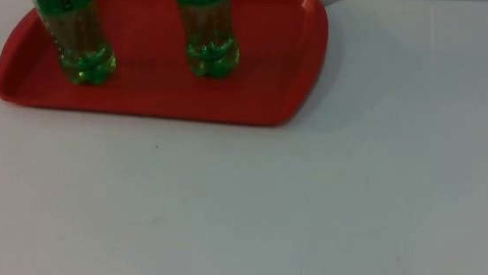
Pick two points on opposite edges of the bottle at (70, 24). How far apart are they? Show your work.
Physical size ≈ 5.4 cm
Opposite edges: (49, 33), (96, 14)
Size in pixels = √((96 - 49)² + (33 - 14)²) = 51 px
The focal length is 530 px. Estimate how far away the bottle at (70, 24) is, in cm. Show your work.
Distance from the camera = focal length · physical size / size in pixels = 530 · 5.4 / 51 = 56.1 cm
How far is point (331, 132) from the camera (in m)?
0.563
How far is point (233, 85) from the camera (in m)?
0.616
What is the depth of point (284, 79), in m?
0.618
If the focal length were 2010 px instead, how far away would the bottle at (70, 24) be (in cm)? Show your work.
Distance from the camera = focal length · physical size / size in pixels = 2010 · 5.4 / 51 = 212.8 cm
